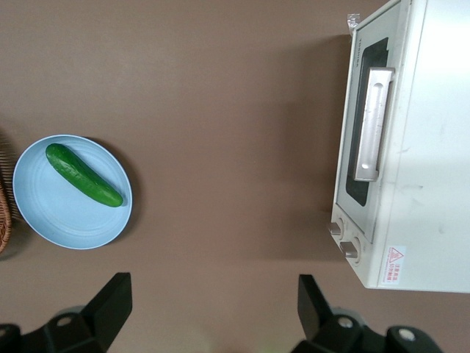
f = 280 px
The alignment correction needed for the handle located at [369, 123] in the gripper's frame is 166 mm to the right and 93 mm up.
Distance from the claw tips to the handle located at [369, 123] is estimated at 275 mm.
